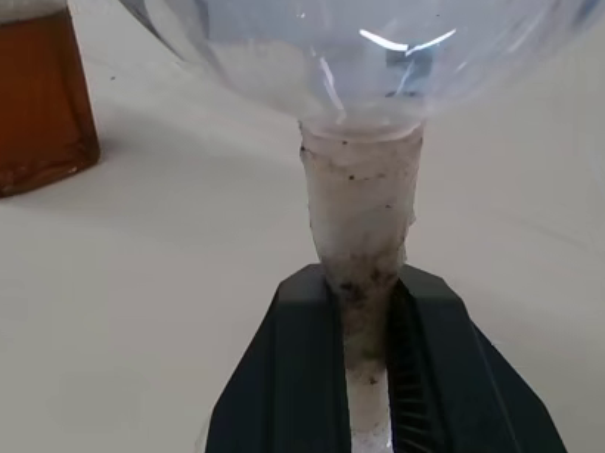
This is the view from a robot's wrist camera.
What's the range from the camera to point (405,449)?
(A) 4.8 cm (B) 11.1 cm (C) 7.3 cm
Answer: C
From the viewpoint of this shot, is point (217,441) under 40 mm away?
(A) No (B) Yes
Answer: A
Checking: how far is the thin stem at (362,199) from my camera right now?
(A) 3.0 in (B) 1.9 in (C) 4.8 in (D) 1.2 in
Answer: A
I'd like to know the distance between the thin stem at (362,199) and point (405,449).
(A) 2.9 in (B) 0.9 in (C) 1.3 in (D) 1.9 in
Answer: C
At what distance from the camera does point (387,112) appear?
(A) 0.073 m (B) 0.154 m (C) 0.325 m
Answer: A
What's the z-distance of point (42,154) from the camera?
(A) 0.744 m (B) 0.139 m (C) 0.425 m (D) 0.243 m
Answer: D
